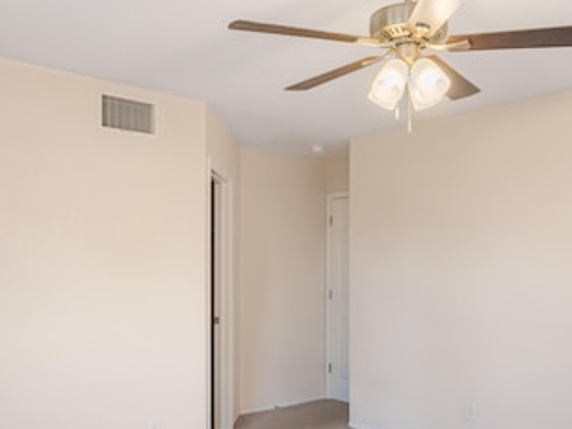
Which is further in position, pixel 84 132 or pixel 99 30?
pixel 84 132

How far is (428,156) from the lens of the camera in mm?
4199

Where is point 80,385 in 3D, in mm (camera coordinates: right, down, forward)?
(-1168, 977, 3158)

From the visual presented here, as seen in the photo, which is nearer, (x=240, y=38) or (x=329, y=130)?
(x=240, y=38)

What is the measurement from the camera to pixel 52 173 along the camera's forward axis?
3.14 meters

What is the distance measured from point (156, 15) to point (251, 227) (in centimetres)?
282

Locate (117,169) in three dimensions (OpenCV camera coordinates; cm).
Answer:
(-100, -26, 338)

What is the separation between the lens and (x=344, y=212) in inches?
218

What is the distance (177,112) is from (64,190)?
2.90ft

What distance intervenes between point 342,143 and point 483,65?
1.94m

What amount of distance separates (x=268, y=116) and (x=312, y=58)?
3.94 ft

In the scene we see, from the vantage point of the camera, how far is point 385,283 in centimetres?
440

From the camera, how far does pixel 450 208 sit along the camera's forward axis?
405 cm

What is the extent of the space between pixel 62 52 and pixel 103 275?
123 centimetres

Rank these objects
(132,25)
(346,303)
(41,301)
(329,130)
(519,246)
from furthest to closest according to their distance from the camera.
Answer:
(346,303) > (329,130) > (519,246) > (41,301) > (132,25)

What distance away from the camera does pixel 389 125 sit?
14.3 feet

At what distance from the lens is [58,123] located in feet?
10.4

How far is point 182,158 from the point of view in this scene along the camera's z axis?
3643 millimetres

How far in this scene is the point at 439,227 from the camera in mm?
4096

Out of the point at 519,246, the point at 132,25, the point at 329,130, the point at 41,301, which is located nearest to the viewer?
the point at 132,25

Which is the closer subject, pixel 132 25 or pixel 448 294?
pixel 132 25

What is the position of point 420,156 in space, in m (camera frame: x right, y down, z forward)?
(1.01, -0.42, 4.24)

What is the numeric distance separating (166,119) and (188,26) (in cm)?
109
